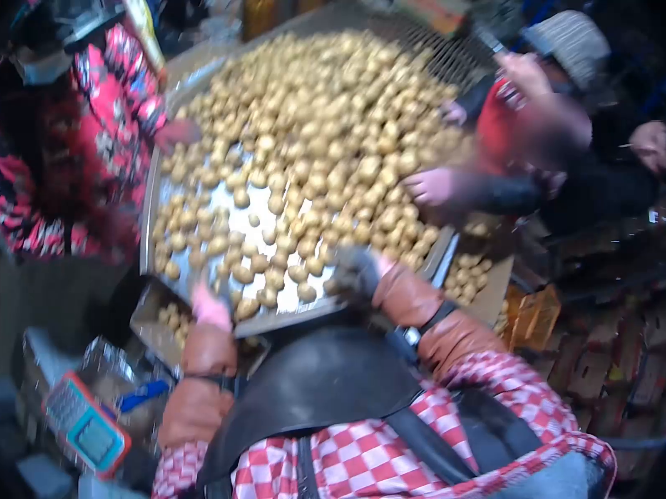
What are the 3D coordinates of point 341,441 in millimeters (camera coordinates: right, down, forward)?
(7, 146, 154)

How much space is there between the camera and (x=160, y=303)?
2.443ft

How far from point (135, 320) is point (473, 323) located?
0.909 m

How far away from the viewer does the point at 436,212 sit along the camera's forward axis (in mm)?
661

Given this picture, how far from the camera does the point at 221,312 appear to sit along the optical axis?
1.495 ft

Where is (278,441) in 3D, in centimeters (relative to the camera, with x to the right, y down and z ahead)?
(-4.4, 15.7, 16.3)

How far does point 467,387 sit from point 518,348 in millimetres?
890

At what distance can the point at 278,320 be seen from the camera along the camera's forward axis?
568mm

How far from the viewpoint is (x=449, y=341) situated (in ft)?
1.179

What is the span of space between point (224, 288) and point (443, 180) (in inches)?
22.56

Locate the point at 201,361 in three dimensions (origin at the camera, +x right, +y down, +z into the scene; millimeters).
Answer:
(-233, 198, 379)

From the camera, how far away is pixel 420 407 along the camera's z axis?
0.181 metres

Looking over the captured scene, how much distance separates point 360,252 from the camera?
18.87 inches

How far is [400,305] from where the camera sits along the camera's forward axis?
414 millimetres

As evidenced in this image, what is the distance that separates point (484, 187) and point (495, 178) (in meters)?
0.040

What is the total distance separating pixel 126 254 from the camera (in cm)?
63.0

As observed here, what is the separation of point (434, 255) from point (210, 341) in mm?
581
